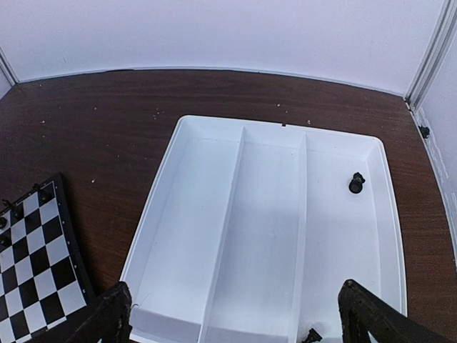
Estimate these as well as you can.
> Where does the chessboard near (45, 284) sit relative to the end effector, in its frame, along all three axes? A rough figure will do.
22 cm to the left, 12 cm down, 7 cm forward
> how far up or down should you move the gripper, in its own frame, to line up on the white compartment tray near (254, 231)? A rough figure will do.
8 cm down
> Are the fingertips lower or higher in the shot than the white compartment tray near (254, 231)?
lower
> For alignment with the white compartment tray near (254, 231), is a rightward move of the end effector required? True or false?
true
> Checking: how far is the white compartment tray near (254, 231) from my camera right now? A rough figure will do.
26 cm
